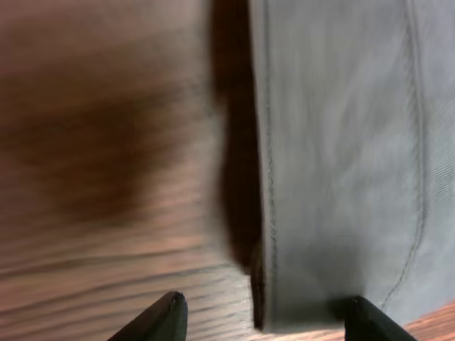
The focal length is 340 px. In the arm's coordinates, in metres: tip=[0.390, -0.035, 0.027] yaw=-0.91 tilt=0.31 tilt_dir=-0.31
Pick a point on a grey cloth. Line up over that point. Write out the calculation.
Grey cloth: pixel (430, 98)
Spot straight below the gripper: (241, 252)
Offset right in the image ~ 0.065 m
Offset up in the image ~ 0.058 m
Image right, in the arm's axes = (cos(yaw), sin(yaw)) = (cos(-0.91), sin(-0.91)) = (0.614, -0.790)
Image up, in the arm's axes = (-sin(yaw), cos(yaw)) = (0.790, 0.614)
Move = offset right * image right + offset up * image up = 0.065 * (0.614, -0.790) + 0.058 * (0.790, 0.614) = (0.086, -0.016) m
Goal = tip + move = (0.390, -0.035) + (0.086, -0.016) = (0.476, -0.051) m
Distance to move = sqrt(0.086**2 + (-0.016)**2) = 0.087 m
Lined up to begin with (within 0.02 m)? 0.087 >= 0.02, so no
